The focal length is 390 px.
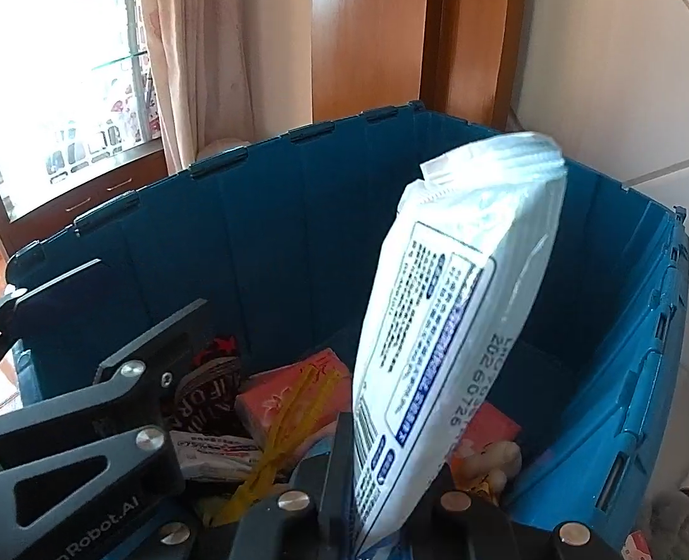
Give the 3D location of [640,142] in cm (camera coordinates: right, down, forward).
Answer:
(46.4, -24.1, 46.3)

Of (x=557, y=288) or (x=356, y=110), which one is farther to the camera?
(x=356, y=110)

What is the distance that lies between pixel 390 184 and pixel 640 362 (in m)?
0.421

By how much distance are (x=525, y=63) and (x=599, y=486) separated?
0.691 m

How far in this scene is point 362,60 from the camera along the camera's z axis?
0.654 meters

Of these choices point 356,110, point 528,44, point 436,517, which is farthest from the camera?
point 356,110

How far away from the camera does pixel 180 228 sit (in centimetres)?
34.1

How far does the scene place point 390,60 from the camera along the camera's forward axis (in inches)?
23.99

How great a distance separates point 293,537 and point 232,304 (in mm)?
372

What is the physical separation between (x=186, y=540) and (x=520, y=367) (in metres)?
0.551

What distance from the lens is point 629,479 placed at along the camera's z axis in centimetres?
11.0

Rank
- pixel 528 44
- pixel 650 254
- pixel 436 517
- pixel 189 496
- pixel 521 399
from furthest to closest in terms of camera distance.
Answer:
pixel 528 44 → pixel 521 399 → pixel 650 254 → pixel 189 496 → pixel 436 517

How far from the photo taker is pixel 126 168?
1.196 meters

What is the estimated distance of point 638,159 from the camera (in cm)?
47.8

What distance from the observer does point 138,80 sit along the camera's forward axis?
1218 mm

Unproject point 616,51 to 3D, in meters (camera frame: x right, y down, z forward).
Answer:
(0.415, -0.384, 0.423)

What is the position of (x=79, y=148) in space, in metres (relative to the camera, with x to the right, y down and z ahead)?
(-1.022, -0.538, 1.185)

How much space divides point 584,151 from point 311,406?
0.601 m

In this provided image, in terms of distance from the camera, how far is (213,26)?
105.8cm

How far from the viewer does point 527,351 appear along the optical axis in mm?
544

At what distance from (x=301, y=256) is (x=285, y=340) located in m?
0.118

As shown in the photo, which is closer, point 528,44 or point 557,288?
point 557,288
